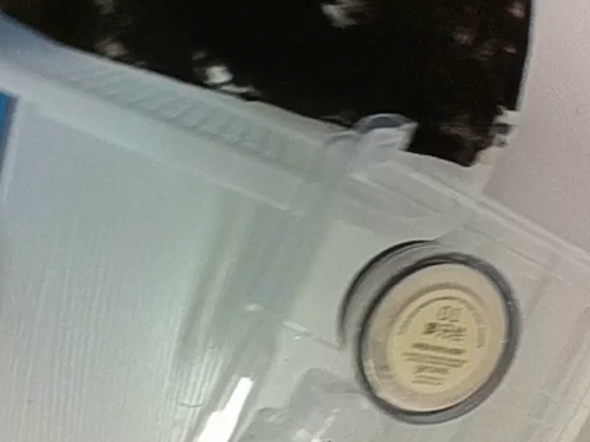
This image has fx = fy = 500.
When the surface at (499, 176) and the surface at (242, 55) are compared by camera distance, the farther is the surface at (499, 176).
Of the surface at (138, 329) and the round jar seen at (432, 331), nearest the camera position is the round jar seen at (432, 331).
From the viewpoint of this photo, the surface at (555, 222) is 33.8 centimetres away.
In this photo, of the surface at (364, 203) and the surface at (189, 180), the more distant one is the surface at (189, 180).
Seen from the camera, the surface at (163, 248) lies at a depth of 31.3 centimetres.
